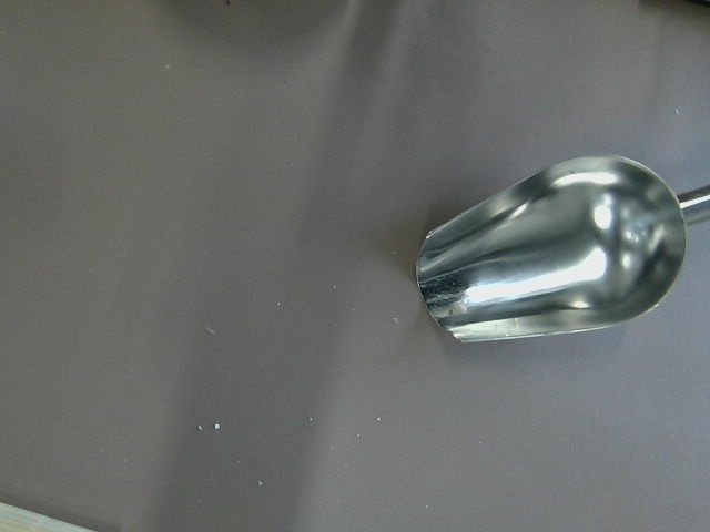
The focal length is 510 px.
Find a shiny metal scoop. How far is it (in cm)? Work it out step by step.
Pixel: (572, 249)
Endpoints: (418, 261), (685, 233)
Size in pixels = √((685 - 418)² + (261 - 233)²) = 268 px
Real size ≈ 15.0 cm
Distance = focal length · real size / size in pixels = 510 · 15.0 / 268 = 28.5 cm
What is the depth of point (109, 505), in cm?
32.2
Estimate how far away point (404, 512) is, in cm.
31.8
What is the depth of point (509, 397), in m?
0.321
